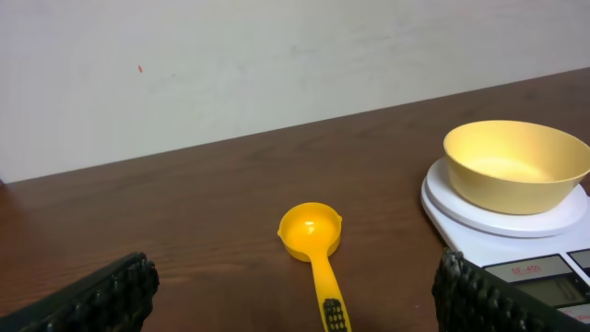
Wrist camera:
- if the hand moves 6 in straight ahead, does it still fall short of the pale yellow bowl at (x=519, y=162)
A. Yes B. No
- A.
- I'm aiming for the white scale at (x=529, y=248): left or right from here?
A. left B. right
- B.
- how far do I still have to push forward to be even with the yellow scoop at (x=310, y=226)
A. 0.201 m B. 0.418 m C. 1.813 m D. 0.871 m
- A.
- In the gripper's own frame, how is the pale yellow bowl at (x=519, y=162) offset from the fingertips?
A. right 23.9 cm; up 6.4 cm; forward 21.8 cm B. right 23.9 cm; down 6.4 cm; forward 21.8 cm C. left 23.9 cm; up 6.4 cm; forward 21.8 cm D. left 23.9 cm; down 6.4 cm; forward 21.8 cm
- B.
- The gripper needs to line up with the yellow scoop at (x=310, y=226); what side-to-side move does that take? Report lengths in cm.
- Right 1.5 cm.
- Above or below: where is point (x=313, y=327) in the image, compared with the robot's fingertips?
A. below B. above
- A.
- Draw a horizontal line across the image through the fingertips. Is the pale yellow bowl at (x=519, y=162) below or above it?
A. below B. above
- B.
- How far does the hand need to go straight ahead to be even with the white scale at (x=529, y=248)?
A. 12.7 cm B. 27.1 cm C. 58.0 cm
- A.
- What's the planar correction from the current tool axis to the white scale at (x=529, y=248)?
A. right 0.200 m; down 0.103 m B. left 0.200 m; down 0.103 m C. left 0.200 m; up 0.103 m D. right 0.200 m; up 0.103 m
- A.
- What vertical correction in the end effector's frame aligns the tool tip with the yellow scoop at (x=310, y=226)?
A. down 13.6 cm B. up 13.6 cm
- A.
